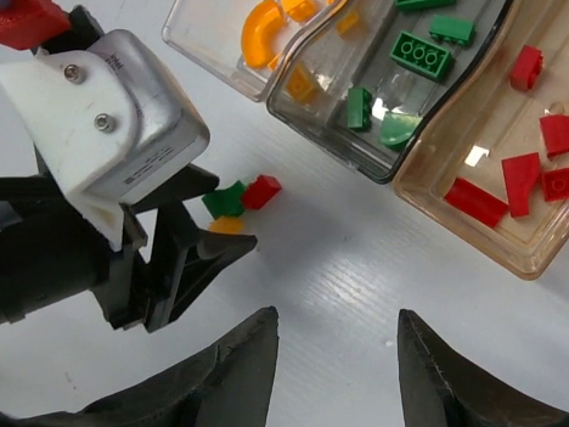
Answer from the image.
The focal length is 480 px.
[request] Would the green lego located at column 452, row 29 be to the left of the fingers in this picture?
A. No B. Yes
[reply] A. No
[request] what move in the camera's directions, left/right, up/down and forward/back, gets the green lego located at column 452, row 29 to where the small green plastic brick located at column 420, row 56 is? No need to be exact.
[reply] Left by 17 mm; down by 10 mm; forward by 11 mm
